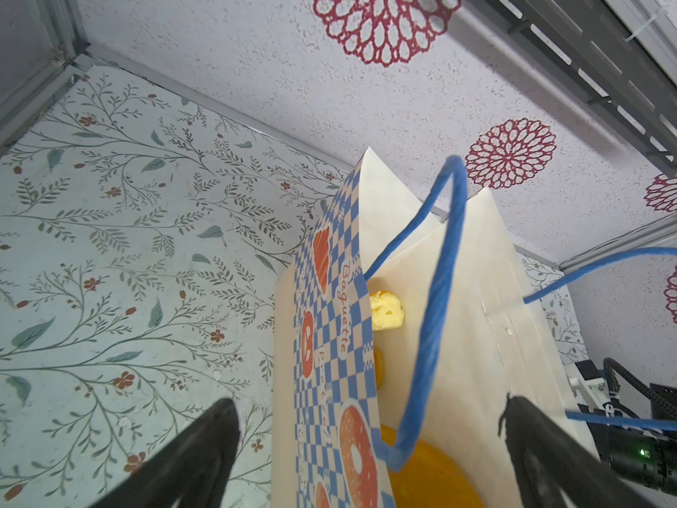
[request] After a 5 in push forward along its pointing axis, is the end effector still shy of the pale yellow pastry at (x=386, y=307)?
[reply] yes
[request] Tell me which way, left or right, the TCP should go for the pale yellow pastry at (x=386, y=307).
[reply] right
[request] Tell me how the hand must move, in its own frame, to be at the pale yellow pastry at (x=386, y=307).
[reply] right 0.7 in / down 5.0 in / forward 8.7 in
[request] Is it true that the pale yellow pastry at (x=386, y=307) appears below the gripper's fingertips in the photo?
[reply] no
